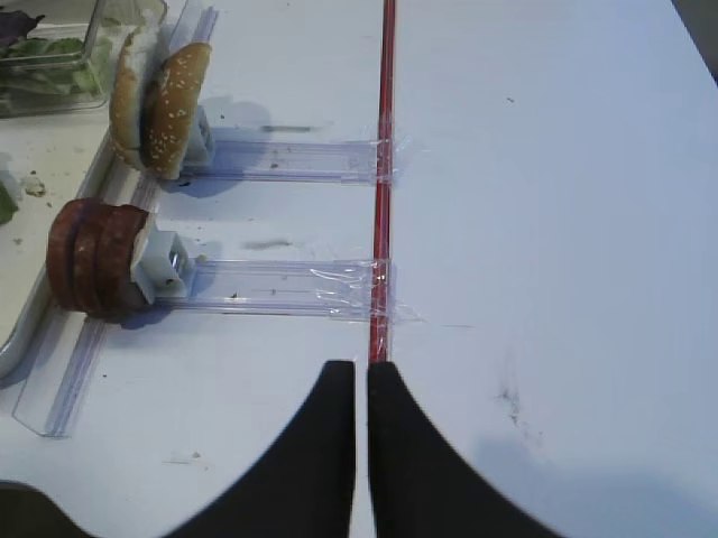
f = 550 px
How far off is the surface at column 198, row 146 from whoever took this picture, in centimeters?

around 37.5 cm

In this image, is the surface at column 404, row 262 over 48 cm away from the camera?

no

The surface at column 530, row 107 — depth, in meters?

around 0.432 m

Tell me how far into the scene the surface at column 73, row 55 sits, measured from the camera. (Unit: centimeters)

around 40.9 cm

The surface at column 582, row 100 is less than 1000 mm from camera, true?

yes

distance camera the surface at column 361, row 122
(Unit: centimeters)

around 42.4 cm

